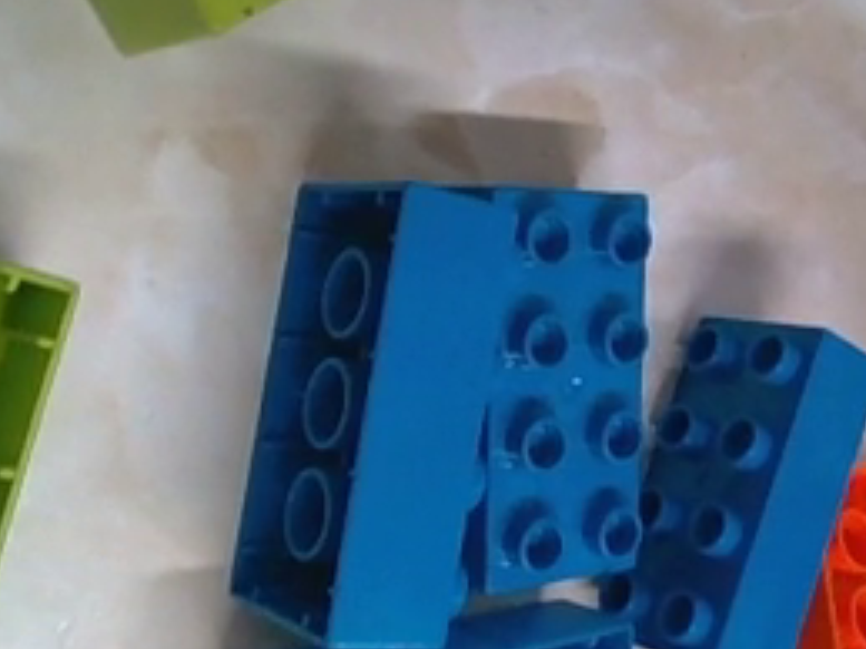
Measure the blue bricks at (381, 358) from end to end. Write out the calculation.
Real span ~ 6.2 cm
Opposite edges: (339, 648), (406, 188)
Apparent span = sqrt((406 - 339)**2 + (648 - 188)**2) = 465 px
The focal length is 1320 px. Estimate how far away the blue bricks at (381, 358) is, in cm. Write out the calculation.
Distance = focal length * real span / apparent span = 1320 * 6.2 / 465 = 17.6 cm
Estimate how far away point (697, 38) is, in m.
0.249
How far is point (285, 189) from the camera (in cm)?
19.9
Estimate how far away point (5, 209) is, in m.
0.174
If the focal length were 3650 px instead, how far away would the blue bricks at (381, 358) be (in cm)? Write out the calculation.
Distance = focal length * real span / apparent span = 3650 * 6.2 / 465 = 48.7 cm
